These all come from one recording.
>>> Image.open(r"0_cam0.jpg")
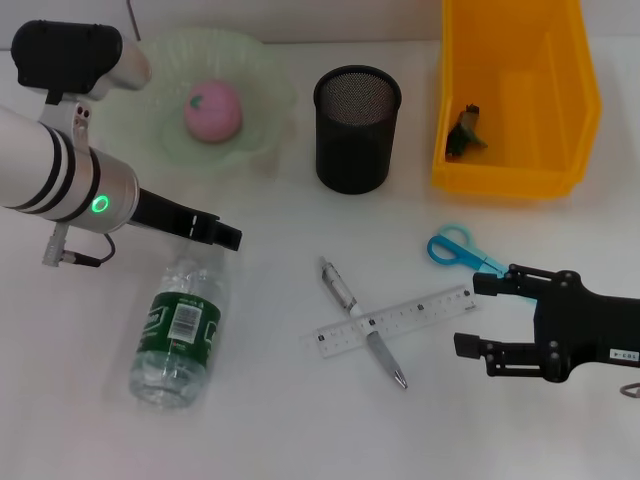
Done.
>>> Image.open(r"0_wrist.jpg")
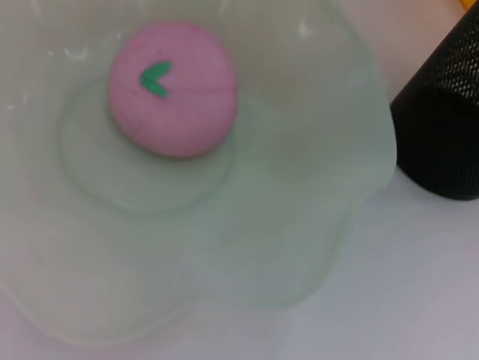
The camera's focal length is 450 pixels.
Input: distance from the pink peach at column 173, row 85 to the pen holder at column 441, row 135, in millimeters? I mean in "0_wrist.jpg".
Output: About 138 millimeters
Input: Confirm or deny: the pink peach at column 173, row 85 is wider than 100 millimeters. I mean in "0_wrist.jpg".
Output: No
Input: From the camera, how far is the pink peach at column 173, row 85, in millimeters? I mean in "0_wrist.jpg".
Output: About 207 millimeters
